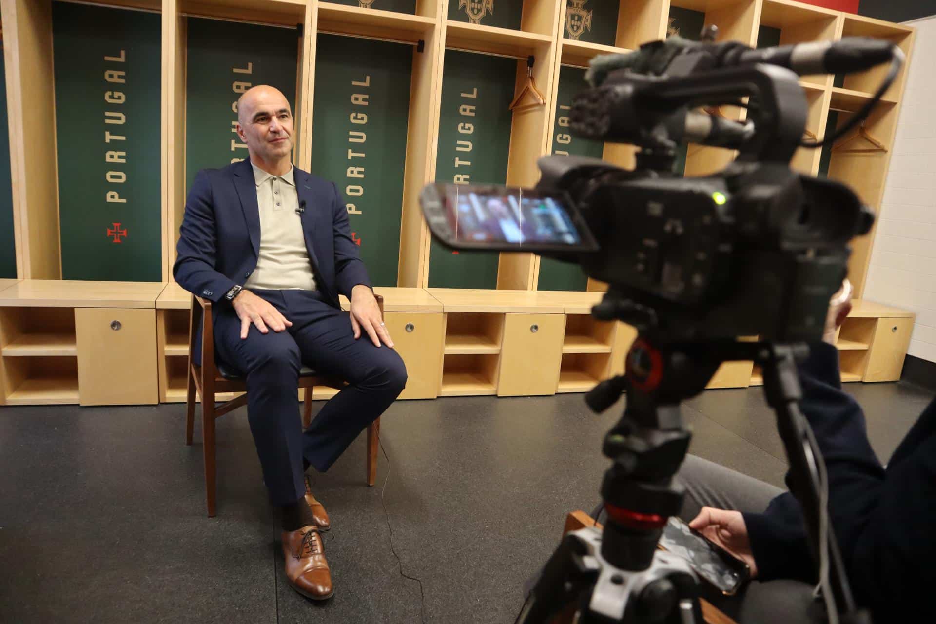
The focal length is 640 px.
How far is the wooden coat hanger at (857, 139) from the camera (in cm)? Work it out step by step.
Endpoints: (832, 150), (887, 148)
Physical size ~ 36.5 cm
Size in the image = sqrt((887 - 832)**2 + (150 - 148)**2) = 55 px
Distance from the camera = focal length * physical size / size in the image = 640 * 36.5 / 55 = 424.7 cm
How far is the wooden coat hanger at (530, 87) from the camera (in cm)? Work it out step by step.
Endpoints: (528, 56), (528, 110)
Physical size ~ 29.7 cm
Size in the image = 110 - 56 = 54 px
Distance from the camera = focal length * physical size / size in the image = 640 * 29.7 / 54 = 352.0 cm
